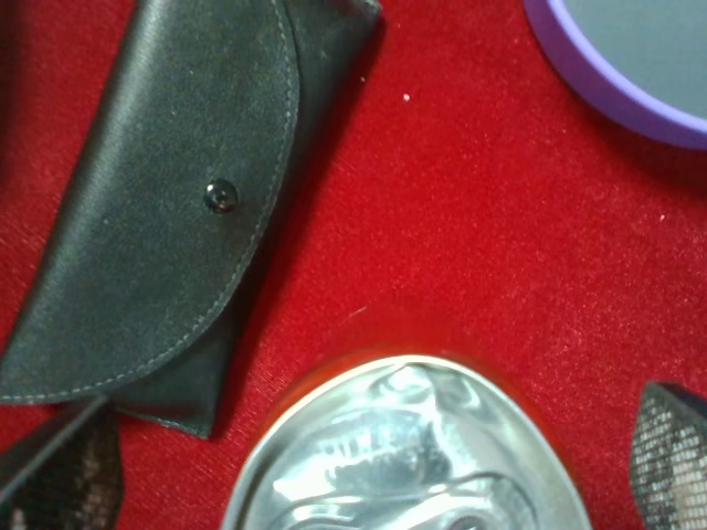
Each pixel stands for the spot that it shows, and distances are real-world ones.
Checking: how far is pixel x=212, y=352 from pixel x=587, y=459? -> 13.4 cm
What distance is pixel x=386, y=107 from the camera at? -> 23.6 cm
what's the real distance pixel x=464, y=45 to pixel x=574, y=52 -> 4.4 cm
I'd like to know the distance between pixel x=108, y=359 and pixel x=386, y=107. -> 12.4 cm
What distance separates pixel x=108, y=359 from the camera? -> 21.2 cm
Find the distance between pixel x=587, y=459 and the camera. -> 23.6 cm
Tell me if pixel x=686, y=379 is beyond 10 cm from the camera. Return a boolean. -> True
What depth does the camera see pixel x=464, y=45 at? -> 23.4 cm
